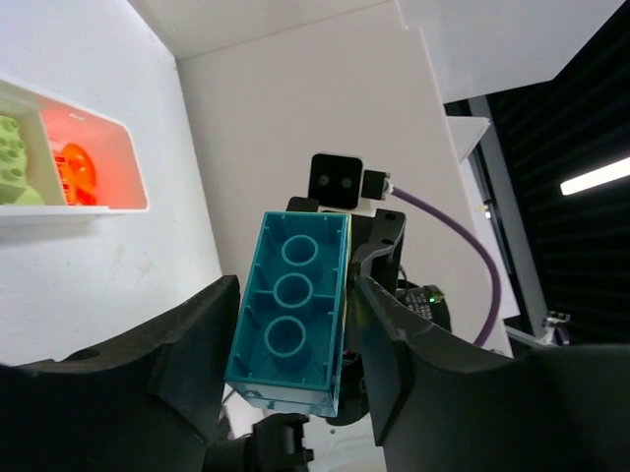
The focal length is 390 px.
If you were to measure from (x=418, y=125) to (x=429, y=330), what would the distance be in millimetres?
809

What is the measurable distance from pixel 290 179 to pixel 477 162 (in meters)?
3.26

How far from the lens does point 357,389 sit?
1.085 feet

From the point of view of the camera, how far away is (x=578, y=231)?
3.11 meters

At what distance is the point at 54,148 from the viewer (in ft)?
1.20

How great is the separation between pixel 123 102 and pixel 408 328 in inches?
23.02

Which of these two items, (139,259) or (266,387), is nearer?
(266,387)

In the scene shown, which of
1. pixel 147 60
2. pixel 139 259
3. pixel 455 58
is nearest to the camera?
pixel 139 259

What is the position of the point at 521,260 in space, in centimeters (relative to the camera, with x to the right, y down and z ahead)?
(188.1, 17.1, 352.1)

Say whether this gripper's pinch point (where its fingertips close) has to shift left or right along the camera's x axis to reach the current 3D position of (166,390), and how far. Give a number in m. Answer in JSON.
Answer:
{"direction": "left", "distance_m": 0.024}

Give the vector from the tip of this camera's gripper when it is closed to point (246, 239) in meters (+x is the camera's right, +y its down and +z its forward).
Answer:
(-0.146, -0.021, 0.686)

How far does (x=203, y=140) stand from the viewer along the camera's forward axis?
0.86 meters

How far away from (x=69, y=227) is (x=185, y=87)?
0.61m

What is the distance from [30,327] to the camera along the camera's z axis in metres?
0.30

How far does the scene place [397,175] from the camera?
82.4 centimetres

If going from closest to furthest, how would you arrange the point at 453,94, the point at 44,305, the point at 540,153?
the point at 44,305 < the point at 453,94 < the point at 540,153

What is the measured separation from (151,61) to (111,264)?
443 mm

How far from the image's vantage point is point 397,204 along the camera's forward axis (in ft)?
2.70

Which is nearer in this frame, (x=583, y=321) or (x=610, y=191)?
(x=610, y=191)

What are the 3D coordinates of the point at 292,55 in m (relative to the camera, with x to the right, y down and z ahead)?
(-0.054, -0.415, 0.854)

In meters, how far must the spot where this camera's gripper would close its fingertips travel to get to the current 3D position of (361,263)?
0.05

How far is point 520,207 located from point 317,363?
392.3cm

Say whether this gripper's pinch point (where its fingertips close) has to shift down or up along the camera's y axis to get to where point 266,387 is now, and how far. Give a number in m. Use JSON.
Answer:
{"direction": "down", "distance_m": 0.026}

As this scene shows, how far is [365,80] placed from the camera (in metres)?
0.84

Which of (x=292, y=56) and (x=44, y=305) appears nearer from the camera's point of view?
(x=44, y=305)

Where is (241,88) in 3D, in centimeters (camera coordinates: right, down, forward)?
(-16.9, -34.4, 85.9)

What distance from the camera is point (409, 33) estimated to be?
83.6cm
